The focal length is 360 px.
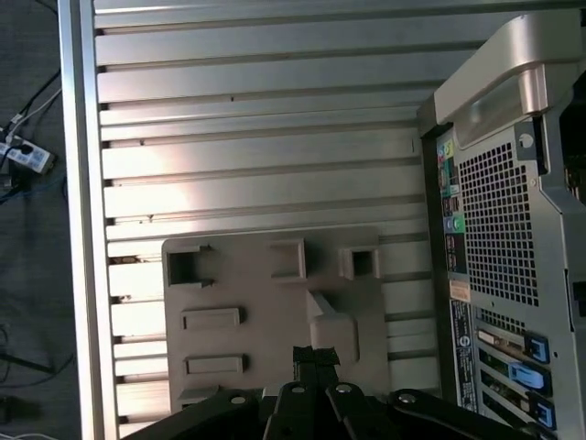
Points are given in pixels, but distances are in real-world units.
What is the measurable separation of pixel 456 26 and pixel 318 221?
25.5 cm

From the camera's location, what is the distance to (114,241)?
0.367 meters

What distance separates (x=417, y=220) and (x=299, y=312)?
15.2 centimetres

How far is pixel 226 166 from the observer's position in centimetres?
37.1

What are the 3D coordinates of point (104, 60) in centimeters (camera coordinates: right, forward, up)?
(-19.3, 37.2, 17.1)

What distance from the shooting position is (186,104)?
0.373 m

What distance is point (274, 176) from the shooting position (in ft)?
1.218

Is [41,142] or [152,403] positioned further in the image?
[41,142]

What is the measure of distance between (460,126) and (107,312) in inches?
14.80

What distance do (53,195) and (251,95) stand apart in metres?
1.096

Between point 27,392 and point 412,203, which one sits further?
point 27,392

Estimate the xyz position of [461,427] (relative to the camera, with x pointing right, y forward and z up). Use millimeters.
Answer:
(45, 96, -54)

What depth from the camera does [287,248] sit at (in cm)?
35.9

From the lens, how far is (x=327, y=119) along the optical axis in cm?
37.5

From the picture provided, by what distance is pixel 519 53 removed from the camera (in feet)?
0.700

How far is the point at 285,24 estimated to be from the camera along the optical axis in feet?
1.238
